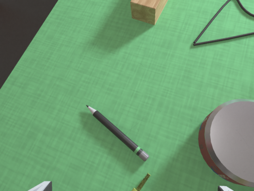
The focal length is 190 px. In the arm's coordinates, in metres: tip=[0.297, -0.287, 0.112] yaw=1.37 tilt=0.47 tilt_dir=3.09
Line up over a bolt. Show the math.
Bolt: at (142, 183)
Spot straight below the gripper: (141, 177)
Gap right in the image ≈ 0.001 m
Gap up in the image ≈ -0.006 m
Image right, in the arm's axes = (cos(yaw), sin(yaw)) = (cos(1.37), sin(1.37)) = (0.199, 0.980)
Image up, in the arm's axes = (-sin(yaw), cos(yaw)) = (-0.980, 0.199)
Move = gap right × image right + gap up × image up = 0.001 × (0.199, 0.980) + (-0.006) × (-0.980, 0.199) = (0.006, 0.000) m
Target = tip + move = (0.297, -0.287) + (0.006, 0.000) = (0.303, -0.287) m
Length of the move = √(0.006² + 0.000²) = 0.006 m
Lined up already (within 0.02 m)? 0.006 < 0.02, so yes
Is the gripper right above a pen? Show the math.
Pen: at (119, 134)
Spot straight below the gripper: (141, 177)
Gap right in the image ≈ -0.025 m
Gap up in the image ≈ 0.046 m
Image right, in the arm's axes = (cos(yaw), sin(yaw)) = (cos(1.37), sin(1.37)) = (0.199, 0.980)
Image up, in the arm's axes = (-sin(yaw), cos(yaw)) = (-0.980, 0.199)
Move = gap right × image right + gap up × image up = -0.025 × (0.199, 0.980) + 0.046 × (-0.980, 0.199) = (-0.050, -0.015) m
Target = tip + move = (0.297, -0.287) + (-0.050, -0.015) = (0.247, -0.302) m
Length of the move = √((-0.050)² + (-0.015)²) = 0.052 m
Lined up (within 0.02 m)? 0.052 ≥ 0.02, so no
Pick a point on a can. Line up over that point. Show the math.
Can: at (230, 141)
Spot straight below the gripper: (141, 177)
Gap right in the image ≈ 0.088 m
Gap up in the image ≈ 0.036 m
Image right, in the arm's axes = (cos(yaw), sin(yaw)) = (cos(1.37), sin(1.37)) = (0.199, 0.980)
Image up, in the arm's axes = (-sin(yaw), cos(yaw)) = (-0.980, 0.199)
Move = gap right × image right + gap up × image up = 0.088 × (0.199, 0.980) + 0.036 × (-0.980, 0.199) = (-0.018, 0.093) m
Target = tip + move = (0.297, -0.287) + (-0.018, 0.093) = (0.279, -0.194) m
Length of the move = √((-0.018)² + 0.093²) = 0.095 m
Lined up already (within 0.02 m)? 0.095 ≥ 0.02, so no
